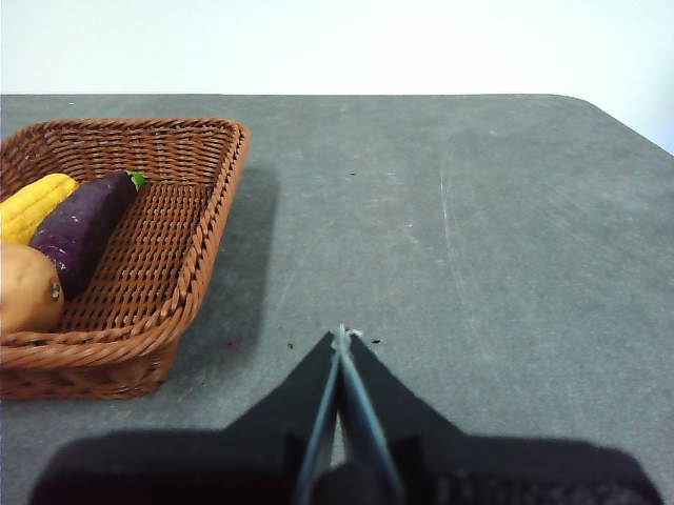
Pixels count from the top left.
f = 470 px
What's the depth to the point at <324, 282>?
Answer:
Approx. 338 mm
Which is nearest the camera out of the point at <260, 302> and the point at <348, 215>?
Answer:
The point at <260, 302>
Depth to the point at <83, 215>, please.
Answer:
Approx. 316 mm
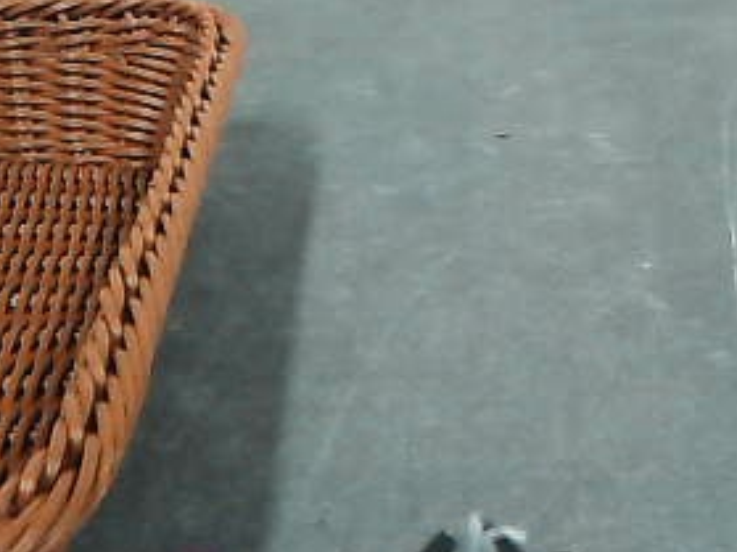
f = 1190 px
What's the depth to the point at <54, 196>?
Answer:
Approx. 430 mm
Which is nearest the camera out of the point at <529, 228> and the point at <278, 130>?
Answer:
The point at <529, 228>
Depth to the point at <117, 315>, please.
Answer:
Approx. 265 mm
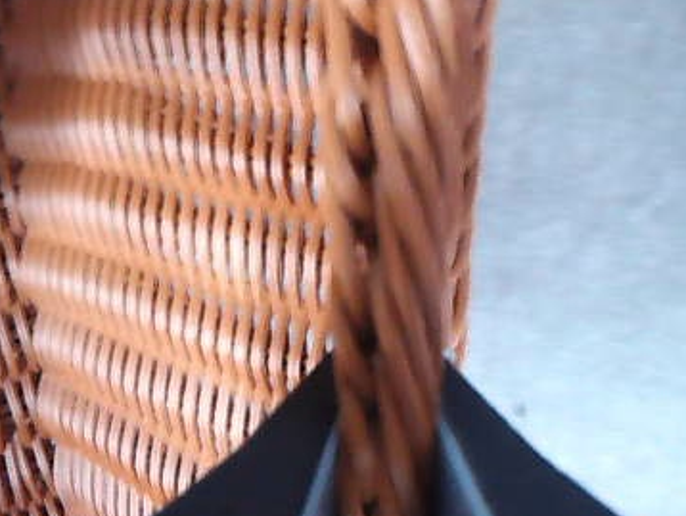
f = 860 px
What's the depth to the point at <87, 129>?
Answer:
Approx. 227 mm
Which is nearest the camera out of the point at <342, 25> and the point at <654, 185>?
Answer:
The point at <342, 25>
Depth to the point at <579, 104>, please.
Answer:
Approx. 298 mm
